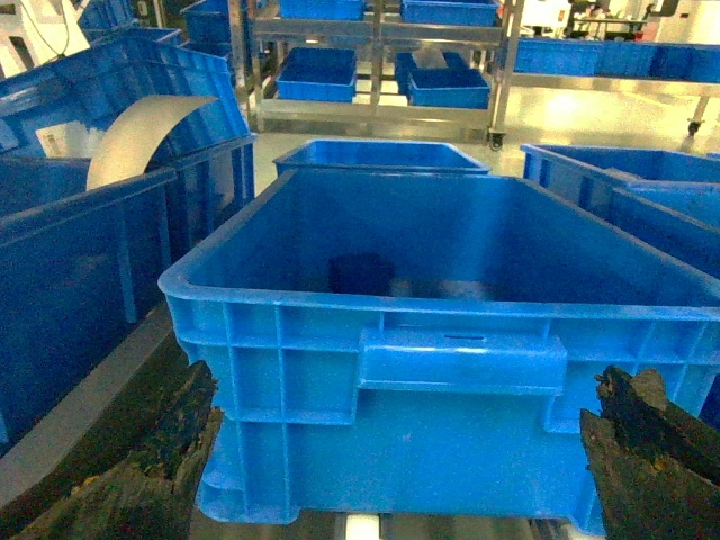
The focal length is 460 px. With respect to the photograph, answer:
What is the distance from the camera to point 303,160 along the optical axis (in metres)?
0.869

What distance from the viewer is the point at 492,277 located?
649 mm

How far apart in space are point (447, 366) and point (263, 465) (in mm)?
131

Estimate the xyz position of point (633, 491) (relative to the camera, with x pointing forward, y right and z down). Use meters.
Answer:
(0.084, 0.049, 0.039)

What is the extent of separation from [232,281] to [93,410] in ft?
0.524

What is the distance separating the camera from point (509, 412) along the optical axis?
0.254 meters

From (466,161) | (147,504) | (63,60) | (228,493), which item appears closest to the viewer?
(147,504)

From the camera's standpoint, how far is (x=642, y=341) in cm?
23.1

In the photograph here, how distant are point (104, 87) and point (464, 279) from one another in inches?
21.93

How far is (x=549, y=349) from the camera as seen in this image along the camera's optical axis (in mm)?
223

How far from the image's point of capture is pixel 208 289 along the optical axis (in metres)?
0.228

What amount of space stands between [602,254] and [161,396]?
14.96 inches

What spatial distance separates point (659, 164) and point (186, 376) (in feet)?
3.924

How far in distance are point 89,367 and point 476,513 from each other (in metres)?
0.374

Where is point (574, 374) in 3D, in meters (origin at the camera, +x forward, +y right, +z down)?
(0.243, 0.109, 0.050)

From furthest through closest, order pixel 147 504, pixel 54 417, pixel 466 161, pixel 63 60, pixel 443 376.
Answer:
pixel 466 161 > pixel 63 60 > pixel 54 417 > pixel 443 376 > pixel 147 504

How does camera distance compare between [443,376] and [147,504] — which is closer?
[147,504]

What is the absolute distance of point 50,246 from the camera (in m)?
0.367

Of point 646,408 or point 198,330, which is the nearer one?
point 646,408

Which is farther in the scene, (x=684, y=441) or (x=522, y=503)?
(x=522, y=503)

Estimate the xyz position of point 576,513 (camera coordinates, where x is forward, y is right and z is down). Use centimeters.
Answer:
(28.5, 13.0, 14.6)

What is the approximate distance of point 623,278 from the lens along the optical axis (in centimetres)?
35.0

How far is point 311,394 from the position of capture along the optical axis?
0.250 metres
